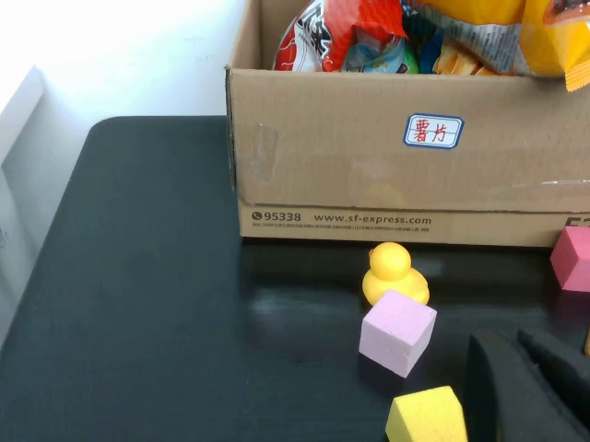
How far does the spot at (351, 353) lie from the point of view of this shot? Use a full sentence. The spot at (351, 353) is at a depth of 39.2 centimeters.
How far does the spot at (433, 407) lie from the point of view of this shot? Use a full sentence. The spot at (433, 407) is at a depth of 32.1 centimeters.
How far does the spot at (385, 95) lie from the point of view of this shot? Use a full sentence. The spot at (385, 95) is at a depth of 38.3 centimeters.
